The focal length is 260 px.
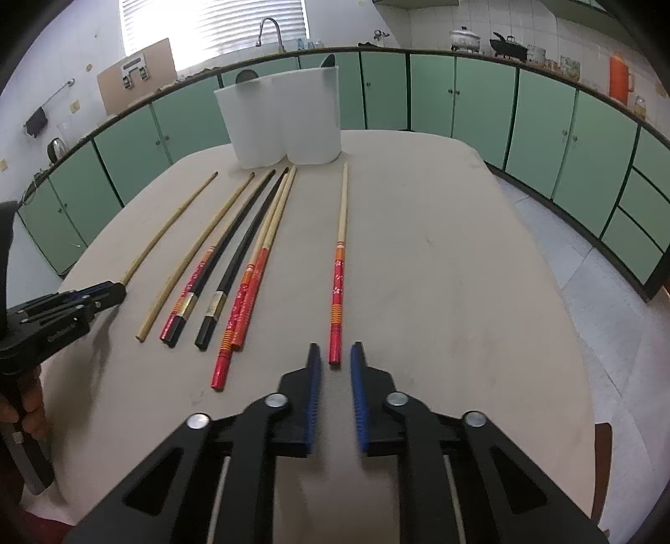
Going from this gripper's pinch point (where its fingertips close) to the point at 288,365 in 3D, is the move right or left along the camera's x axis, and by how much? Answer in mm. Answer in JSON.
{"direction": "left", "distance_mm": 25}

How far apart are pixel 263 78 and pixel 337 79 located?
0.276ft

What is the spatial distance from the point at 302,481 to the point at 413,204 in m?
0.215

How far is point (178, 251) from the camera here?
0.207 metres

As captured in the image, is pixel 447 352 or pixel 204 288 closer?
pixel 447 352

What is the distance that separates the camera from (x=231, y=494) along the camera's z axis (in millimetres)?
38

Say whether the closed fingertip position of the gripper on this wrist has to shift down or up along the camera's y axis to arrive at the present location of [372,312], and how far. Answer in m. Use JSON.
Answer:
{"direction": "up", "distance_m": 0.021}

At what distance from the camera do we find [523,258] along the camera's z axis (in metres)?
0.156

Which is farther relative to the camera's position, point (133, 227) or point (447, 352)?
point (133, 227)

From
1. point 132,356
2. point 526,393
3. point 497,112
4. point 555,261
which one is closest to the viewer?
point 526,393

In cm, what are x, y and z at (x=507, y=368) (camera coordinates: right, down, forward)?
(9.0, 4.3, 10.8)

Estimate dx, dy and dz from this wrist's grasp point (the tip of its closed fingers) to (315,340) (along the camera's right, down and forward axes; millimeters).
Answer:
(-11, -7, 5)

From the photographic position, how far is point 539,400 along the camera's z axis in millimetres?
91

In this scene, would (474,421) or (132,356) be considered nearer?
(474,421)

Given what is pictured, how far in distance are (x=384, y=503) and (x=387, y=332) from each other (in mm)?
87

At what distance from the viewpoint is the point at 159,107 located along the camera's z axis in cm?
95.3

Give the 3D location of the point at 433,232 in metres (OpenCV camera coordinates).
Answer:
(0.075, -0.040, 0.183)

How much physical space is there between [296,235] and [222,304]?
78 mm

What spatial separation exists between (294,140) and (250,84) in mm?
92

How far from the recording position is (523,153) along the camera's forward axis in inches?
40.43

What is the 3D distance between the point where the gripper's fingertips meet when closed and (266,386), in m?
0.039

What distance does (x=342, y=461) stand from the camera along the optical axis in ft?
0.301

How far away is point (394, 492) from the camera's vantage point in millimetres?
79

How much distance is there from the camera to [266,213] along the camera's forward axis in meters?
0.228

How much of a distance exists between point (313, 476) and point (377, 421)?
0.048m

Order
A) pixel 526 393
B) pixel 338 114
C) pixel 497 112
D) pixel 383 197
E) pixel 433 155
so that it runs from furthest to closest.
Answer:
pixel 497 112 > pixel 433 155 > pixel 338 114 > pixel 383 197 > pixel 526 393

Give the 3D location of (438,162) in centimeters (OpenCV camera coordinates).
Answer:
(12.8, -15.2, 27.4)
